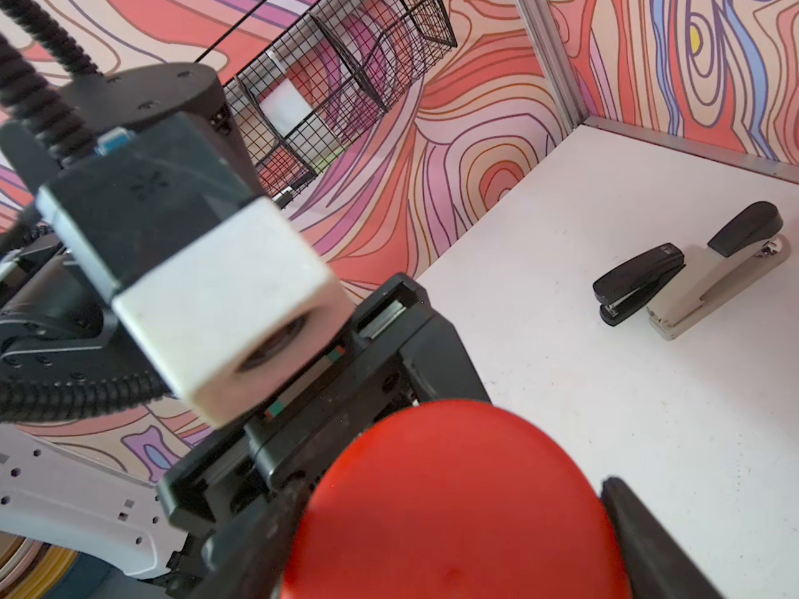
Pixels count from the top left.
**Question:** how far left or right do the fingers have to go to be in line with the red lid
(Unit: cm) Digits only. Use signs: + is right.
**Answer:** -0.1

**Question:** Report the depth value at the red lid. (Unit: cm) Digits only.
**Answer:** 7.5

